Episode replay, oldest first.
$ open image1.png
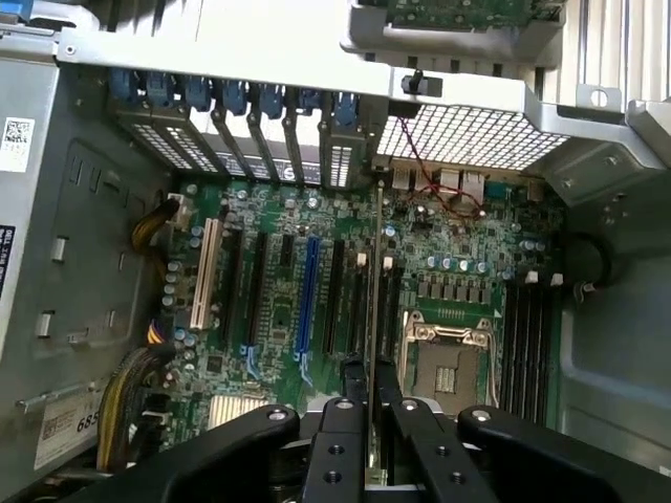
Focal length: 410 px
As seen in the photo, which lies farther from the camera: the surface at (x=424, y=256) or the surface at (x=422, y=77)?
surface at (x=424, y=256)

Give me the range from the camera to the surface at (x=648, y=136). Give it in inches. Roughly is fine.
8

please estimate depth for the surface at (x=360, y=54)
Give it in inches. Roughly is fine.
15

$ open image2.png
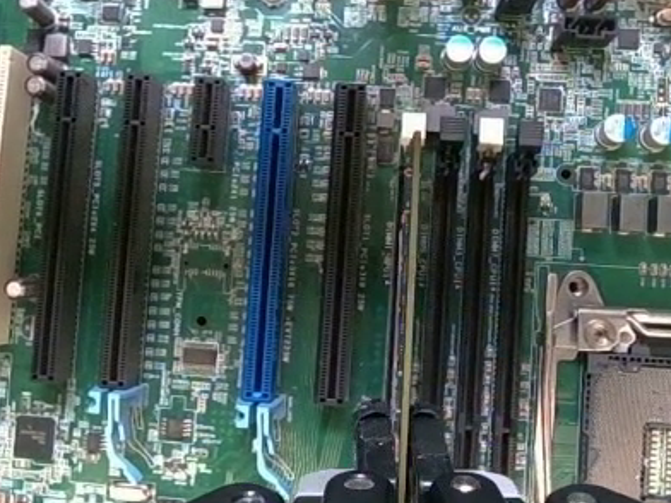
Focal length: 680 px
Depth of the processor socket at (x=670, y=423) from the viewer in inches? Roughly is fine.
7

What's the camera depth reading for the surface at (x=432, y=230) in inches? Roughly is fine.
8

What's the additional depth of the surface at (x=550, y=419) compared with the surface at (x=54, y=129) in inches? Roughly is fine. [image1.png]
5

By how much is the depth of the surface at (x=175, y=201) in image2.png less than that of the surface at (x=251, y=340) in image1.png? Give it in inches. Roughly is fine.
5

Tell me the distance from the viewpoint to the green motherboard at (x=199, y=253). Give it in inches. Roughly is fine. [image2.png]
8

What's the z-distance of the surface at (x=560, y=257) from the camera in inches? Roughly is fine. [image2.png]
8

